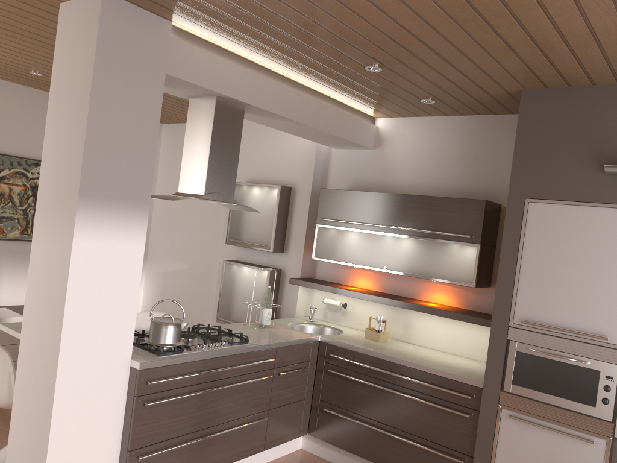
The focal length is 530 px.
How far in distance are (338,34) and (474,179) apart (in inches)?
70.2

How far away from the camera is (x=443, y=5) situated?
7.22ft

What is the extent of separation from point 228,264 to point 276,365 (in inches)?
62.8

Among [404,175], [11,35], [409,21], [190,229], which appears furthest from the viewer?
[190,229]

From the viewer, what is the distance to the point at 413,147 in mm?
4296

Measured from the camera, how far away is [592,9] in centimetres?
208

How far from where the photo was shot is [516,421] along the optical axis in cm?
311

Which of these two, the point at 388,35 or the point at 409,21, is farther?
the point at 388,35

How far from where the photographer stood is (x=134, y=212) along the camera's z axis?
2.76 metres

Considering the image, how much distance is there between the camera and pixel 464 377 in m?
3.35

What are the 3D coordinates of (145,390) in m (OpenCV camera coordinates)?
(-0.87, 0.84, 2.84)

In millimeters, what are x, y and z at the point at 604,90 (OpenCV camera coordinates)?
(1627, -778, 2942)

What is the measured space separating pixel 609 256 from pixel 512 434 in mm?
1164

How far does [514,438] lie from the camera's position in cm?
312

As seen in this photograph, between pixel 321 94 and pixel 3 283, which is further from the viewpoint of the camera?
pixel 3 283

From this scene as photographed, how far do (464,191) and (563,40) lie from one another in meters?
1.70

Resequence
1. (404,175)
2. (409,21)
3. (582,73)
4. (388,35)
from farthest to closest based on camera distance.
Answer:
1. (404,175)
2. (582,73)
3. (388,35)
4. (409,21)

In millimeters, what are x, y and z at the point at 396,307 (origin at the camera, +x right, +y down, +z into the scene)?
(709, 608, 4295)

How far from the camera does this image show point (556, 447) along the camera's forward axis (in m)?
2.98

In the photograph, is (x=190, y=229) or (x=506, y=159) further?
(x=190, y=229)

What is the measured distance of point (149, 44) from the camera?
2724mm

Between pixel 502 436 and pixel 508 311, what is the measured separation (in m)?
0.74

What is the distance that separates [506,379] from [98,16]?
293 centimetres
